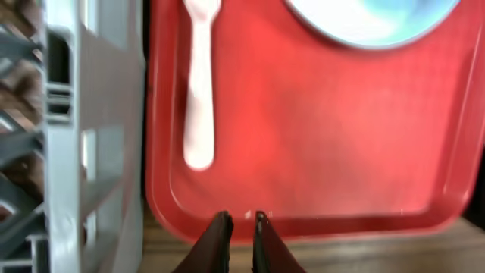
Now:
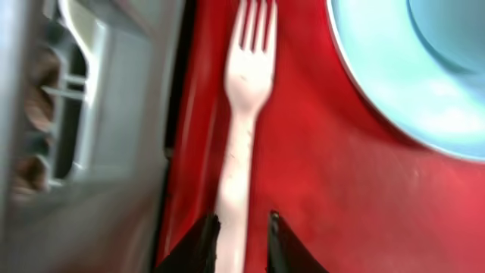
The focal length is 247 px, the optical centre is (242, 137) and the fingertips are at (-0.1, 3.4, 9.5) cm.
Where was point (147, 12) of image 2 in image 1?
out of view
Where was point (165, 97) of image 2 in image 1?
[139, 1]
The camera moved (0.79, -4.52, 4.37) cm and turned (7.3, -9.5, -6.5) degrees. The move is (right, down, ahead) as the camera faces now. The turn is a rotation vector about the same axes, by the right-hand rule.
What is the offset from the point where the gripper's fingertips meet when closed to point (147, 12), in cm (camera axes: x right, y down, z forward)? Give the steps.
Match in image 1: out of view, so can't triangulate
Estimated depth ≈ 8.4 cm
Right of the camera = (x - centre x) * depth / focal length = (147 - 242) * 8.4 / 247 = -3.2 cm
Down from the camera = (y - centre y) * depth / focal length = (12 - 137) * 8.4 / 247 = -4.3 cm
Offset = (right, down, depth) - fingertips = (-3.2, -4.3, 8.4) - (-0.1, 3.4, 9.5) = (-3.1, -7.7, -1.1) cm
Between the fingers? no
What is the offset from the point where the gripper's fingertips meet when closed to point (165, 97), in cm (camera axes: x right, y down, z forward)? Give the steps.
Match in image 1: (139, 1)
Lens distortion: small
With the camera's turn undone = (139, 1) rotated by (-7.3, 9.5, 6.5) degrees = (201, 37)
Parallax in y = 37 - 97 = -60 px
Pixels from centre = 37 - 137 = -100 px
Depth = (focal length * move down - pixels from centre * move ahead) / parallax = (247 * (-4.52) - (-100) * 4.37) / (-60) = (-1116.44 - (-437)) / (-60) = -679.44 / (-60) = 11.3 cm
Right of the camera = (x - centre x) * depth / focal length = (165 - 242) * 11.3 / 247 = -3.5 cm
Down from the camera = (y - centre y) * depth / focal length = (97 - 137) * 11.3 / 247 = -1.8 cm
Offset = (right, down, depth) - fingertips = (-3.5, -1.8, 11.3) - (-0.1, 3.4, 9.5) = (-3.4, -5.2, 1.8) cm
Between the fingers? no
